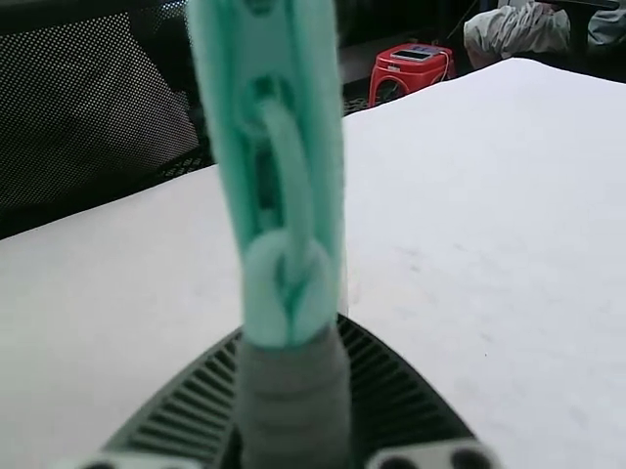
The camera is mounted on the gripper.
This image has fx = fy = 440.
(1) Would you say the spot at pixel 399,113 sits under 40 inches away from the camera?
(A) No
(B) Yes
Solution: B
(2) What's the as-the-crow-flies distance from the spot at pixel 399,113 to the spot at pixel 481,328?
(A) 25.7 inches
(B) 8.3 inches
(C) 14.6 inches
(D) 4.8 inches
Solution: C
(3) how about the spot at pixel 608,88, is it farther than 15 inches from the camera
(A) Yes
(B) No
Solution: A
